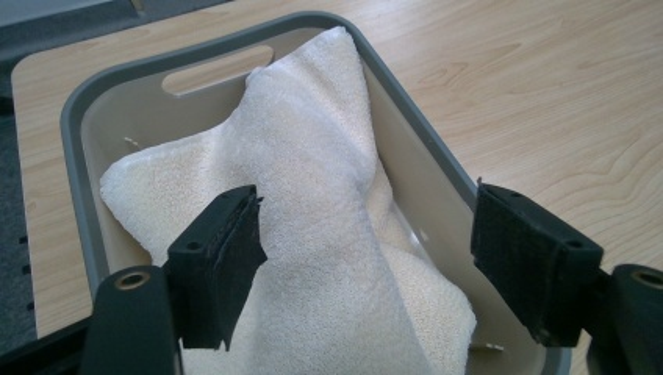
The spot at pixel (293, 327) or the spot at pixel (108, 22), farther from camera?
The more distant is the spot at pixel (108, 22).
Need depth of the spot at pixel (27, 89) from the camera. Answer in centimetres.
31.4 centimetres or so.
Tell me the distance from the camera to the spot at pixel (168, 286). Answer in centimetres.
Close to 6.4 centimetres.
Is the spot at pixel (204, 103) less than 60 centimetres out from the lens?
yes
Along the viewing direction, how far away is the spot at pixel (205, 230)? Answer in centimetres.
The spot at pixel (205, 230) sits about 7.3 centimetres away.
